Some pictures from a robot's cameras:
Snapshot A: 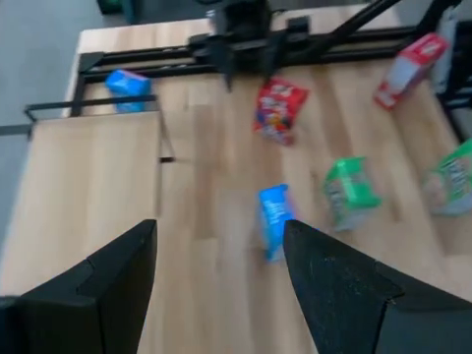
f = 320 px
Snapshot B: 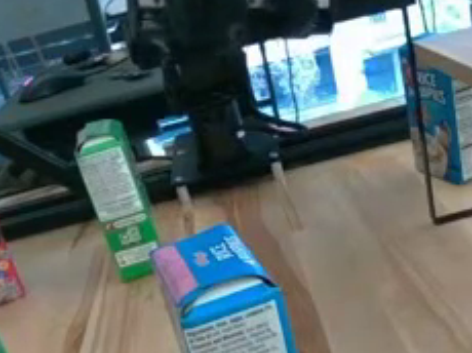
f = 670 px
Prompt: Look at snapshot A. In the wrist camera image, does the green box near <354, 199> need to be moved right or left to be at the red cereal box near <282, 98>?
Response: left

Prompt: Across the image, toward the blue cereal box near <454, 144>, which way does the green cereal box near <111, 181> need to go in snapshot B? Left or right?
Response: right

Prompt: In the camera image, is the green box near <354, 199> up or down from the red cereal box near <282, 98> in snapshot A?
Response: down

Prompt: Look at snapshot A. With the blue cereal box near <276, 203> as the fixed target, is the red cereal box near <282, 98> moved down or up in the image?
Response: down

